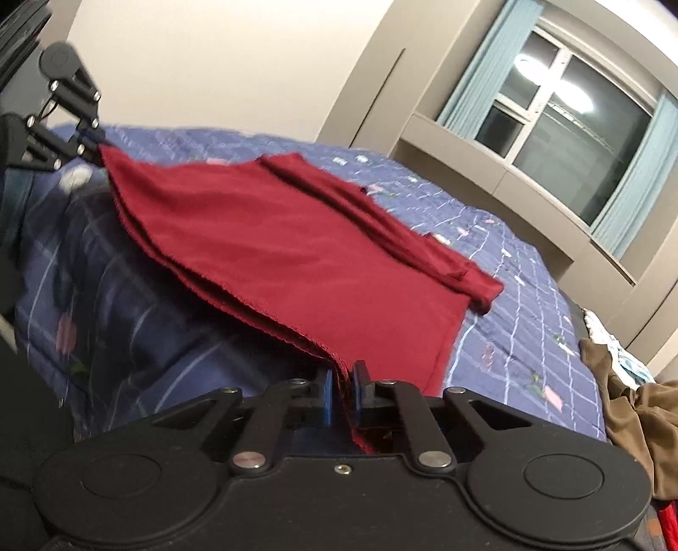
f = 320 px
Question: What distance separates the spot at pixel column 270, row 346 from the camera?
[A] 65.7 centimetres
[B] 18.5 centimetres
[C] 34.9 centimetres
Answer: [B]

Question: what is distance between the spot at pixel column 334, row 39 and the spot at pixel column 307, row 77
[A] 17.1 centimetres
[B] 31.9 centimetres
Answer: [B]

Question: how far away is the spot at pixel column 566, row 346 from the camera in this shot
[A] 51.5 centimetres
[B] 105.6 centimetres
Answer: [A]

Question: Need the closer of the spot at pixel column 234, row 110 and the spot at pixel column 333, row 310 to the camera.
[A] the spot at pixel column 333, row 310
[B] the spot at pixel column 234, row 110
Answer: [A]

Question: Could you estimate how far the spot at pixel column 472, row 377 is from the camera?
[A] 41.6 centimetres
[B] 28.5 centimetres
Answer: [B]

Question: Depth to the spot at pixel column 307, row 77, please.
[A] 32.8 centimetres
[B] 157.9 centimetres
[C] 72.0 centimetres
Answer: [B]

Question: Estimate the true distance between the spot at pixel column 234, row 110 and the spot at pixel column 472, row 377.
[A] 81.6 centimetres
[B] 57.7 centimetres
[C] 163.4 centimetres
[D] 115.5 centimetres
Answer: [C]

